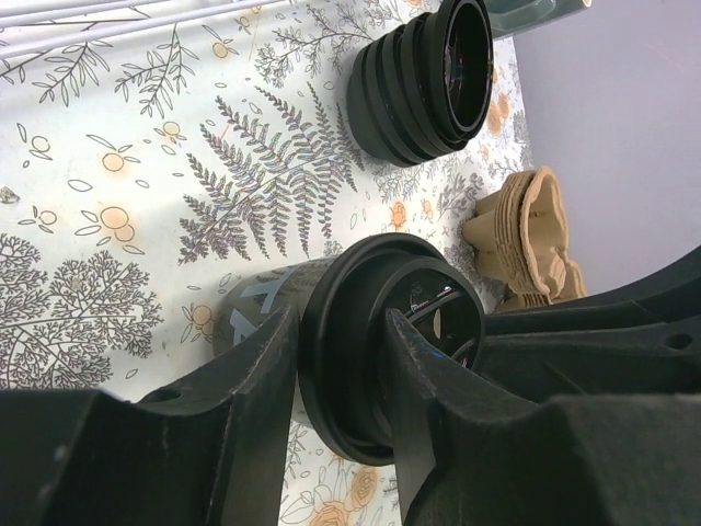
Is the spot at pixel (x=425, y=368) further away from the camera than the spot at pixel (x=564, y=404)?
yes
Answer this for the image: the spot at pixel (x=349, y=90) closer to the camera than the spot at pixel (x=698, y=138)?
yes
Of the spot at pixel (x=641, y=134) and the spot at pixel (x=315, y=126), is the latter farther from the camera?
no
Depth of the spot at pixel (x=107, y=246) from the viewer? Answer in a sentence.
Its depth is about 18.1 centimeters.
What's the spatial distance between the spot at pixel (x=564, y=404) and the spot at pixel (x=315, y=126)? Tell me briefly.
About 26.4 centimeters apart.
